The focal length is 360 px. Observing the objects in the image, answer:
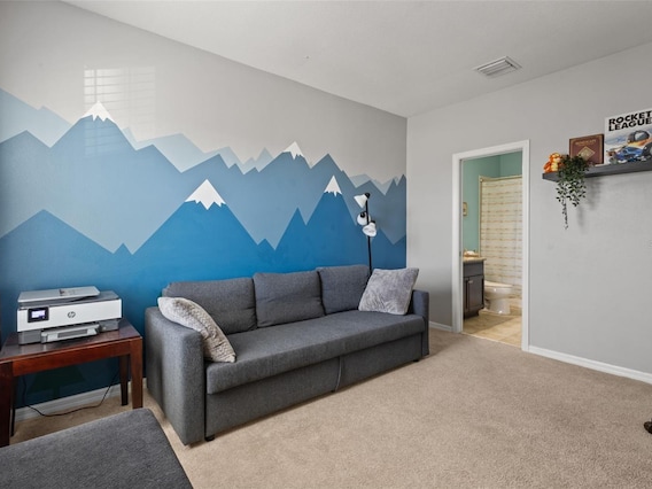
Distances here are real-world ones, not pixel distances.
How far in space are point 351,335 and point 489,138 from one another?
8.79 ft

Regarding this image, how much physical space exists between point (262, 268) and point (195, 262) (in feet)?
2.05

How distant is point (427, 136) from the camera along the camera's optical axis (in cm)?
446

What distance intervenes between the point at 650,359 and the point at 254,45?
4005mm

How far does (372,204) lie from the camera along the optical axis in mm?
4301

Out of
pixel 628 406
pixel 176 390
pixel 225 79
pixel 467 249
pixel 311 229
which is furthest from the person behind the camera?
pixel 467 249

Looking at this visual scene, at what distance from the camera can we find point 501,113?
12.4 feet

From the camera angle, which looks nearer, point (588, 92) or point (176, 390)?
point (176, 390)

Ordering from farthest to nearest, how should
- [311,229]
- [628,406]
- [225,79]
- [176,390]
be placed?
[311,229] → [225,79] → [628,406] → [176,390]

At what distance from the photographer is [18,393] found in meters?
2.24

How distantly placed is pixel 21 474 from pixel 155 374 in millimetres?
1374

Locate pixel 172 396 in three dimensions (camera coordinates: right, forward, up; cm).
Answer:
(-87, 204, -86)

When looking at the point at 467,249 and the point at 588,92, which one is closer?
the point at 588,92

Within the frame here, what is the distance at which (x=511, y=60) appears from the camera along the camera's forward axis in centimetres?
315

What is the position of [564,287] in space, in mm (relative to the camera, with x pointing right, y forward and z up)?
(2205, 3369, -399)

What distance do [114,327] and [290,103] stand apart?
2.50 m

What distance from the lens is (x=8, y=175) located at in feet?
7.13

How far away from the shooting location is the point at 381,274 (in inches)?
137

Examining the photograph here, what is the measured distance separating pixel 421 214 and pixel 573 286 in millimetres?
1780

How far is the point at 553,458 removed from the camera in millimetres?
1888

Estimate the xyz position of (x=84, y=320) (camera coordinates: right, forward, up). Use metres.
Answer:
(-1.38, 2.04, -0.44)

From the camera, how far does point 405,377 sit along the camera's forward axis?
9.63ft

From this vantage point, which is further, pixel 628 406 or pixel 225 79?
pixel 225 79
